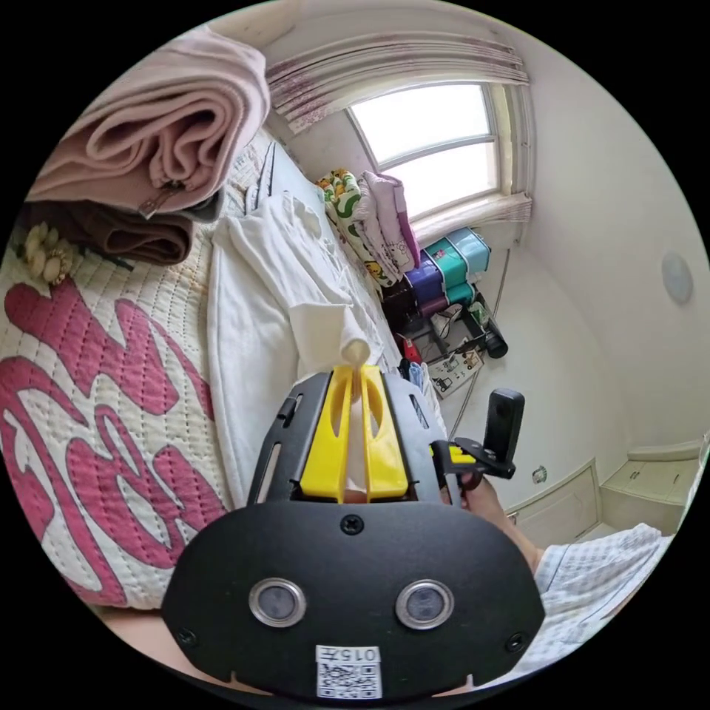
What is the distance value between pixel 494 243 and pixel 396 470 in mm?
3867

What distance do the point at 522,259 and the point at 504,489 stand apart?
11.855 feet

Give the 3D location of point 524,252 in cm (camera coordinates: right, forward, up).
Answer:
(296.0, 262.3, 190.5)

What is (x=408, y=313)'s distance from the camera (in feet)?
8.693

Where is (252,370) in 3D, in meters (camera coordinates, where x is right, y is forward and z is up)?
(-0.108, 0.201, -0.010)

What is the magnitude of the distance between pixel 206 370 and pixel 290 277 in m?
0.222

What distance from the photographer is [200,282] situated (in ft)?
0.616

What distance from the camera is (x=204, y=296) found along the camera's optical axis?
0.189m

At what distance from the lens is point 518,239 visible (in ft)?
8.422

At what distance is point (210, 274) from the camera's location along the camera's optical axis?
200mm

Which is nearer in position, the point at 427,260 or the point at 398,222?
the point at 398,222

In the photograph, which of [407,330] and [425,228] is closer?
[425,228]

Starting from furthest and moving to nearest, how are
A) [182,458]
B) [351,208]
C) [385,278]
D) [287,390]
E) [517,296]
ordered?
[517,296] → [385,278] → [351,208] → [287,390] → [182,458]

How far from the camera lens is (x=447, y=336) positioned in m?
2.675

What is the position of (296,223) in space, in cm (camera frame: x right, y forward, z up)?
(-17.1, 50.9, 39.7)

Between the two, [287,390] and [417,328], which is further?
[417,328]

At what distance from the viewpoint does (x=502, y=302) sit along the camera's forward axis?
2669mm

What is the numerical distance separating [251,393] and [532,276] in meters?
4.080

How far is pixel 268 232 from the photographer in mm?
280

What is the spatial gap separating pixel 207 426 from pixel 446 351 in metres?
2.860

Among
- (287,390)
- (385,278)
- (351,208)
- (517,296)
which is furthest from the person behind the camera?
(517,296)

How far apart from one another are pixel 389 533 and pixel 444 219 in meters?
3.023

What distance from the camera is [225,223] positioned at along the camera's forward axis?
0.736ft
